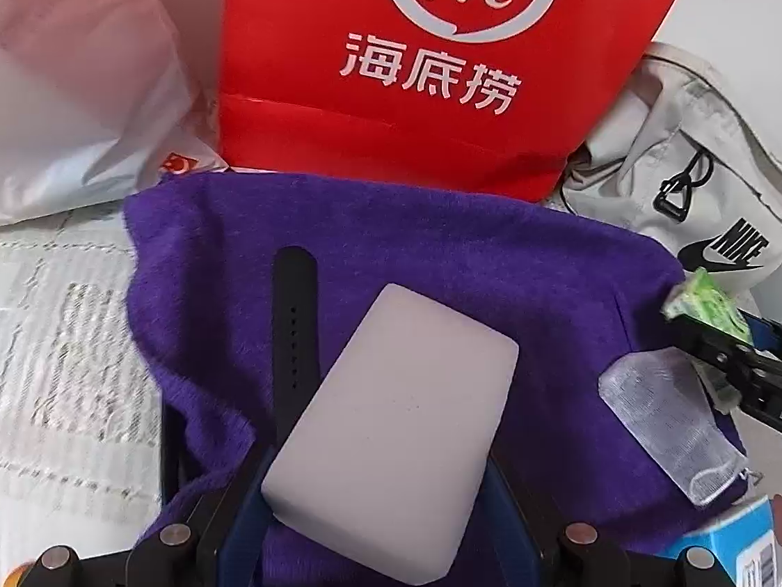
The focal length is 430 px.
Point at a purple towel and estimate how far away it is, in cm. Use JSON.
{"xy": [579, 290], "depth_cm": 26.8}
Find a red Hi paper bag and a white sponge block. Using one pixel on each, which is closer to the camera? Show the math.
Red Hi paper bag: at (444, 22), depth ≈ 16.5 cm
White sponge block: at (378, 472), depth ≈ 9.8 cm
Comparison: 9.8 < 16.5
Answer: white sponge block
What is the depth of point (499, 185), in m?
0.26
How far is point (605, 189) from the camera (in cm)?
28.5
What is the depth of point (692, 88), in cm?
19.8
